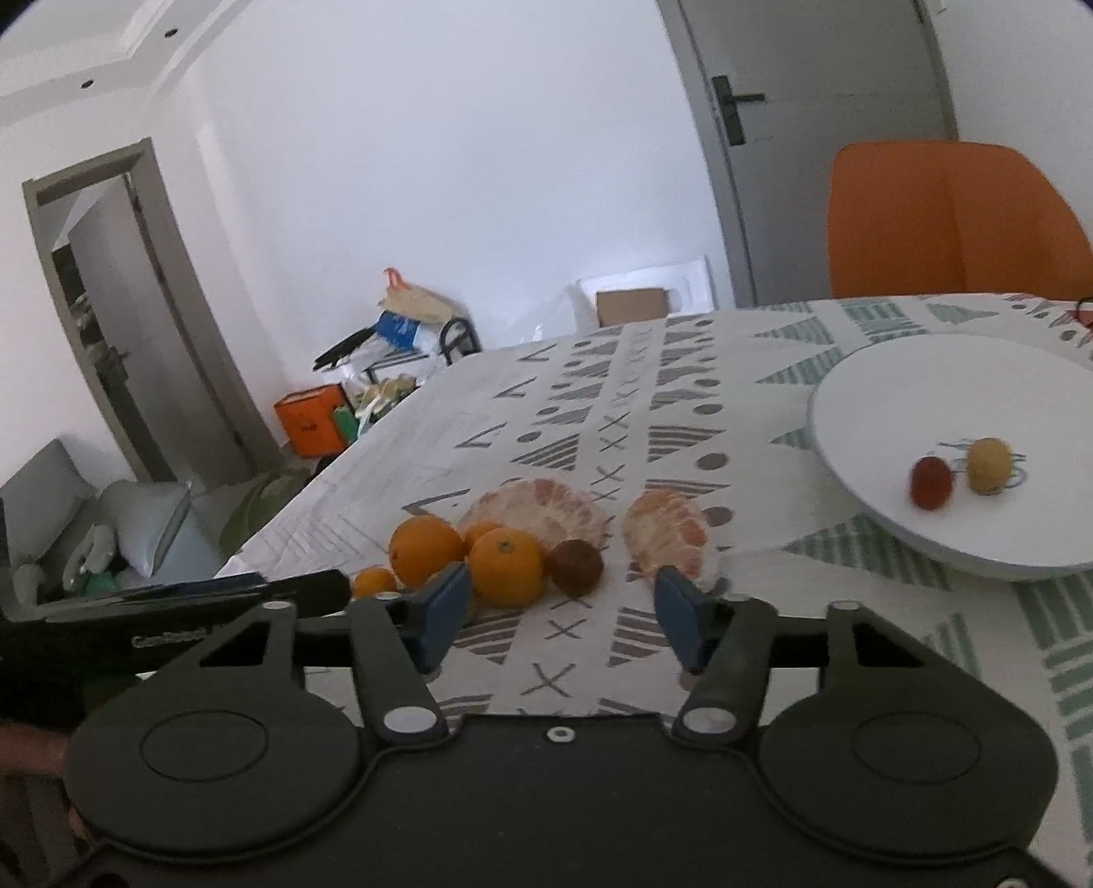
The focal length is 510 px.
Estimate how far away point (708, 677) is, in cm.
6.6
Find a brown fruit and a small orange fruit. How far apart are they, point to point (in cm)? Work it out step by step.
Brown fruit: at (574, 565), depth ~ 22.9 cm
Small orange fruit: at (506, 559), depth ~ 22.8 cm
Difference in the image plane ~ 3.1 cm
Depth difference = 22.9 - 22.8 = 0.1 cm
Straight-line distance = sqrt(difference in the image plane**2 + depth difference**2) = sqrt(3.1**2 + 0.1**2) = 3.1 cm
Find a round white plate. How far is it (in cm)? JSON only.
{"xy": [901, 402], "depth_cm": 24.8}
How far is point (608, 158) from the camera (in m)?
1.48
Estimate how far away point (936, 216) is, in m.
0.54
